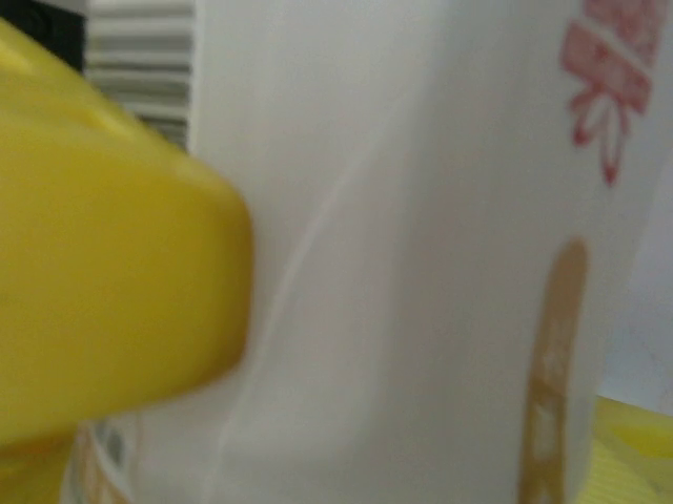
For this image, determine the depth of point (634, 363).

roughly 8.6 in

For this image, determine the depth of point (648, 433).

roughly 2.8 in

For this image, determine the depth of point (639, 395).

roughly 8.4 in

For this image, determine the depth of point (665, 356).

roughly 8.2 in

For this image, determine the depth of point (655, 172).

roughly 8.9 in

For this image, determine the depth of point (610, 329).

roughly 9.0 in

